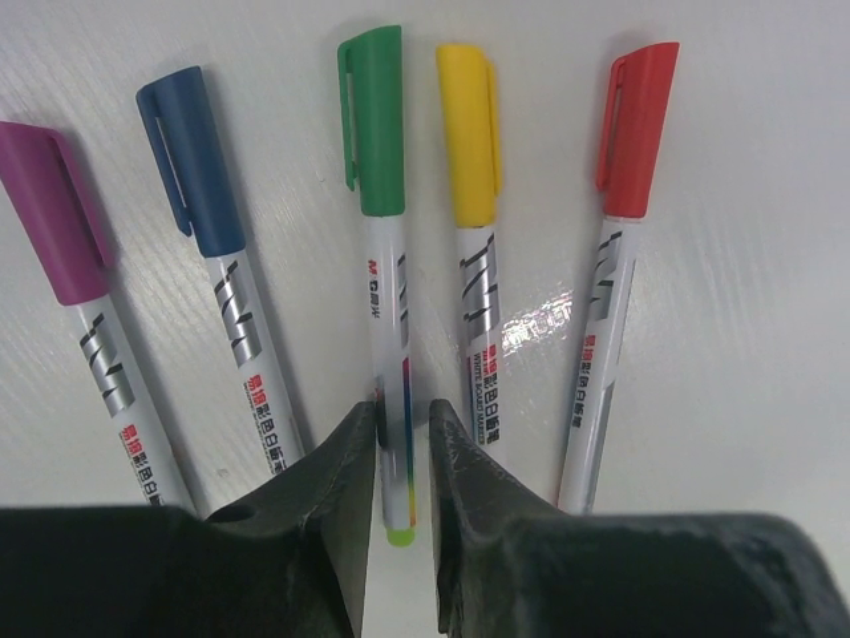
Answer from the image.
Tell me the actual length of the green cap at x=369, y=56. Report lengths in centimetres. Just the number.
4.0
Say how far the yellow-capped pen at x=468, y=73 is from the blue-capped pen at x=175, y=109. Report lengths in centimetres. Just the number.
6.5
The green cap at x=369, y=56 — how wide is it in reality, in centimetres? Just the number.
1.4
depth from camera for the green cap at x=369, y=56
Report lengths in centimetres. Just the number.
11.2
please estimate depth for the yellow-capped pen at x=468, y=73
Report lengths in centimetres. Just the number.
11.7
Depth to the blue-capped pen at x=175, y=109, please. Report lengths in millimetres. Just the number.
110
